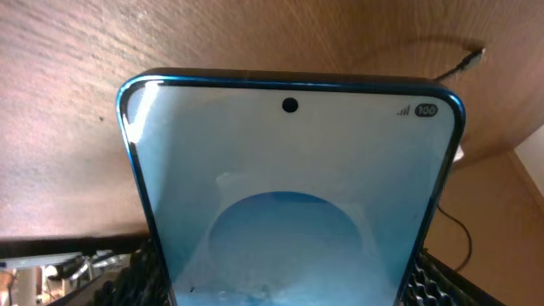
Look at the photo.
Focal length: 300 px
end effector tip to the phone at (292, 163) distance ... 4.1 centimeters
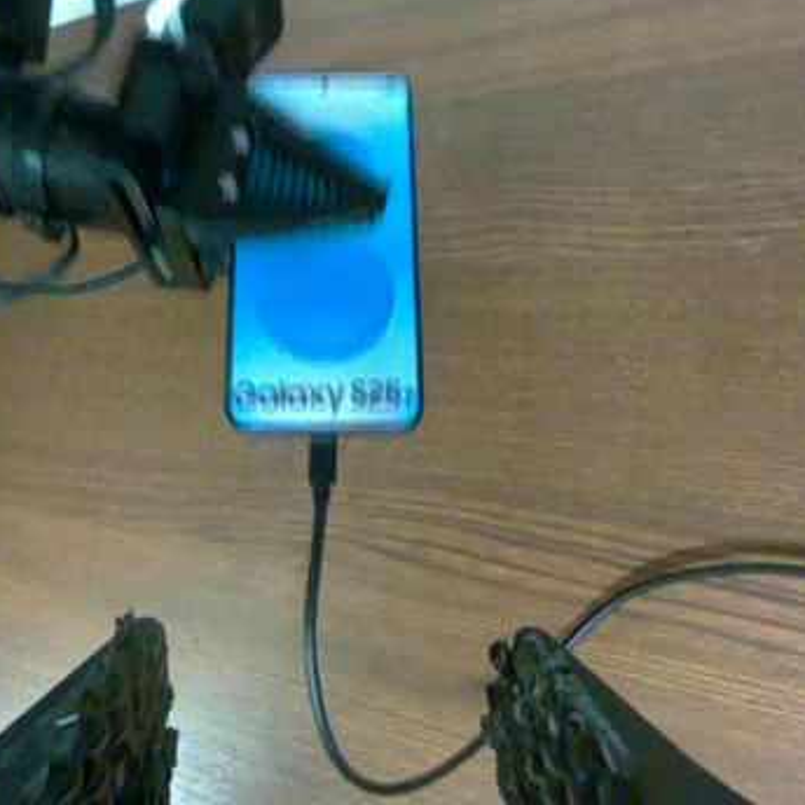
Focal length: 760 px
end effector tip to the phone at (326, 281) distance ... 23.0 centimeters
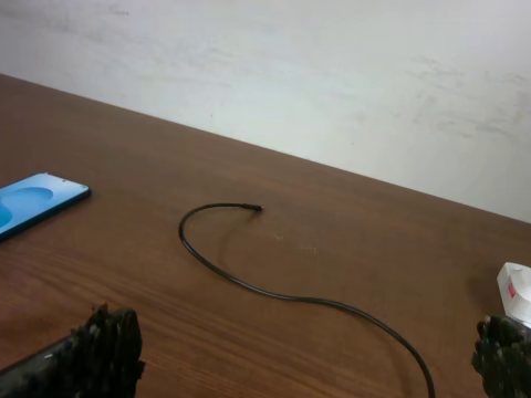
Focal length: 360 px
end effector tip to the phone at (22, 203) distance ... 42.4 centimeters
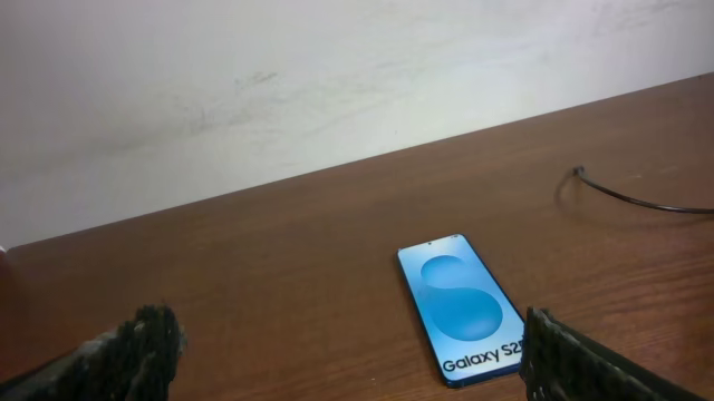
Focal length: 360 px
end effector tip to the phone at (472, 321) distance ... 22.5 centimeters
